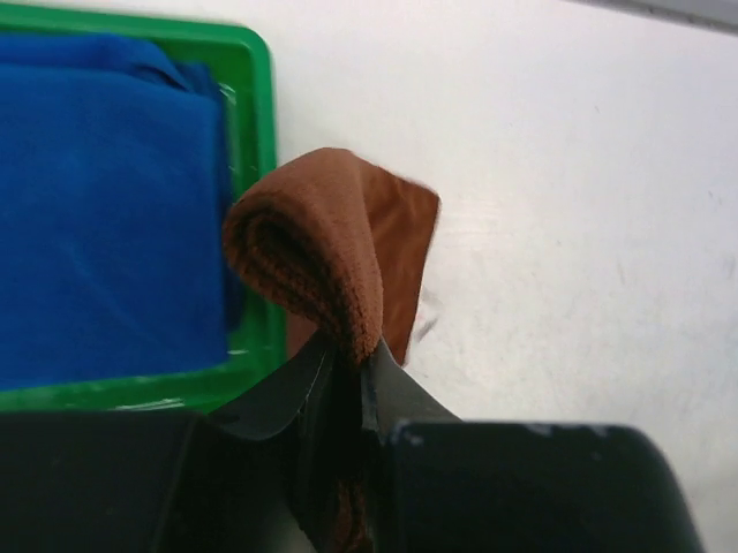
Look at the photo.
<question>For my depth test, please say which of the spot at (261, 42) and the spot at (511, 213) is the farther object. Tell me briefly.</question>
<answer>The spot at (511, 213) is more distant.</answer>
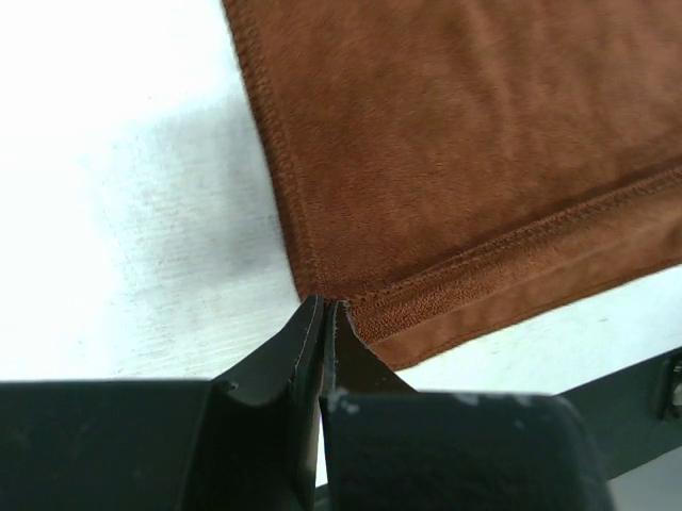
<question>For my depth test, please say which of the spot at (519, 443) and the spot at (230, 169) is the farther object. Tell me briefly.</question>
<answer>The spot at (230, 169) is more distant.</answer>
